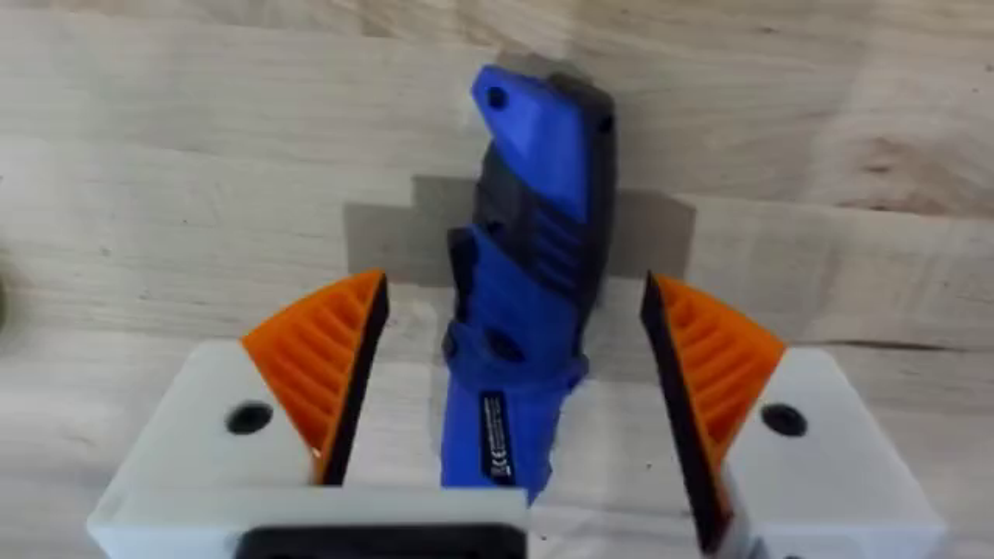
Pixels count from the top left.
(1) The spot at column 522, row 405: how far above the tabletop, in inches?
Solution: It's 1.6in up.
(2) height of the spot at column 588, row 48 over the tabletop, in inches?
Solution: It's 0.0in up.
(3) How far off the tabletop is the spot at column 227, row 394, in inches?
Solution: It's 5.1in up.
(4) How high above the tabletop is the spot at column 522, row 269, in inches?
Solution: Its height is 1.5in.
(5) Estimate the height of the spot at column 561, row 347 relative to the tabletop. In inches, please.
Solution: Its height is 1.4in.
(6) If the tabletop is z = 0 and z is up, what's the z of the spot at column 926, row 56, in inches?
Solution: It's 0.0in up.
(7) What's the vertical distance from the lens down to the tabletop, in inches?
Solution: The camera is at 7.9in.
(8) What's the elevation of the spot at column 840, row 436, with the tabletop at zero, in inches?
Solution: It's 5.1in up.
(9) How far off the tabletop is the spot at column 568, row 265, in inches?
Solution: Its height is 1.4in.
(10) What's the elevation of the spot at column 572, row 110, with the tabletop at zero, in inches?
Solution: Its height is 1.4in.
